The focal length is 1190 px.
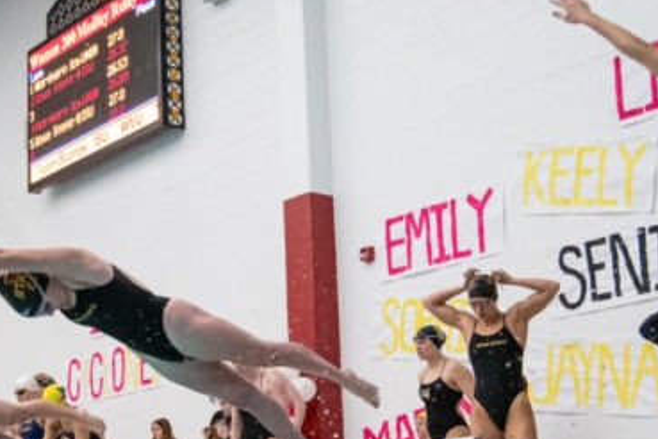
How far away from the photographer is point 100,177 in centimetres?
1236

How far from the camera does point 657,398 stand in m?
7.36

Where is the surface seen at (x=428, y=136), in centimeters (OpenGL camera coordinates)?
(73, 61, -915)

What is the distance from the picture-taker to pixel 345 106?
9.89m

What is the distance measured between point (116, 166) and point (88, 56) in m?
1.13

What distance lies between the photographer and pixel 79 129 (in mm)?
12154

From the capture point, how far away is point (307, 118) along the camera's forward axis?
32.4 ft

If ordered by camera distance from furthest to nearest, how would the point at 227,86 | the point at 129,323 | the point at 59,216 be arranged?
the point at 59,216 → the point at 227,86 → the point at 129,323

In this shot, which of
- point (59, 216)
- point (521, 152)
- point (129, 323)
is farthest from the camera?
point (59, 216)

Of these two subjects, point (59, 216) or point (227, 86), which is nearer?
point (227, 86)

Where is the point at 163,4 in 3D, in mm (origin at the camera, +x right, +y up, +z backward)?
(-1562, 1999, -11339)

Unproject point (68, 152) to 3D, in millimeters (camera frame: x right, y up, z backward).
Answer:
(-2699, 695, -12321)

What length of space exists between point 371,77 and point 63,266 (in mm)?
5523

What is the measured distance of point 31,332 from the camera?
13161 mm

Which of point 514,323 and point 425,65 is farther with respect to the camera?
point 425,65

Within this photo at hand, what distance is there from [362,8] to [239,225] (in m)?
2.14

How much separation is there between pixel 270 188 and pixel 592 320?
3.47 meters

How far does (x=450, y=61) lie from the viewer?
9.15 metres

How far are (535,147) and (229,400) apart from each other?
390cm

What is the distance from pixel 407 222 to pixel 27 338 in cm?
583

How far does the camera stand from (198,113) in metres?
11.2

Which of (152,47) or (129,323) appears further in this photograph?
(152,47)

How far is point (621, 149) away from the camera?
7.88 meters
